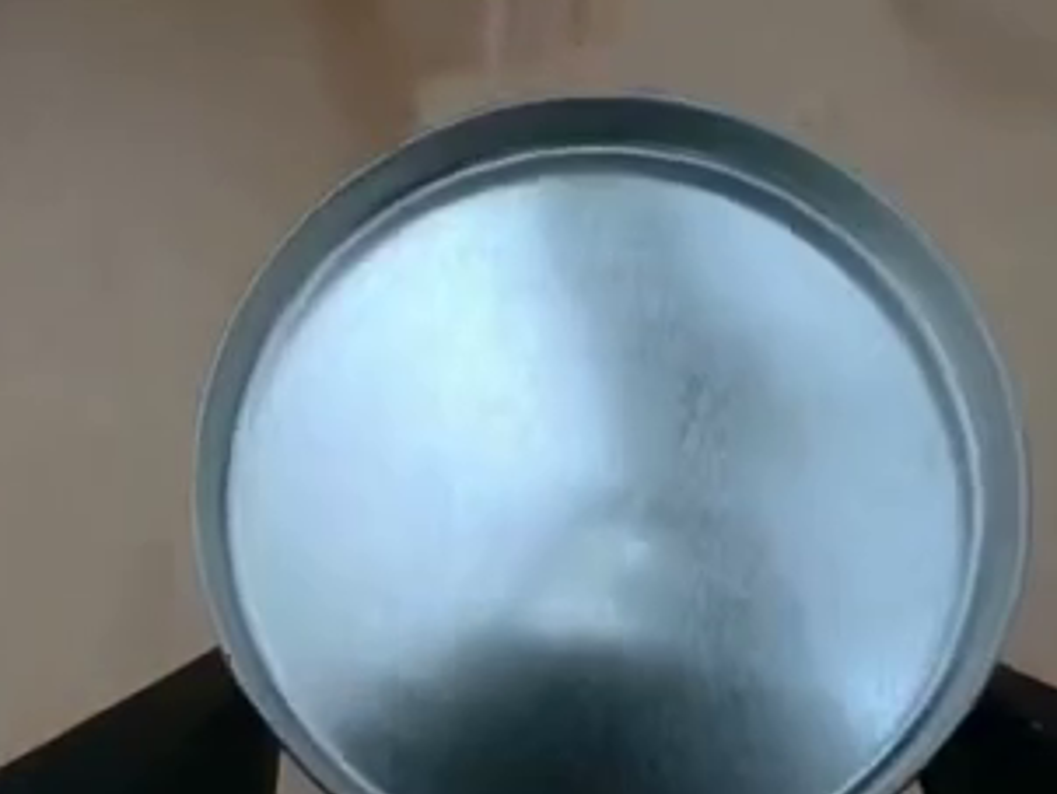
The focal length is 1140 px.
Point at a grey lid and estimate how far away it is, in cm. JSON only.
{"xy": [617, 449], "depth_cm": 10.1}
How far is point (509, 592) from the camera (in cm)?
9.8
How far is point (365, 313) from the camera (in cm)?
10.3
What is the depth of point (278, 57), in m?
0.216
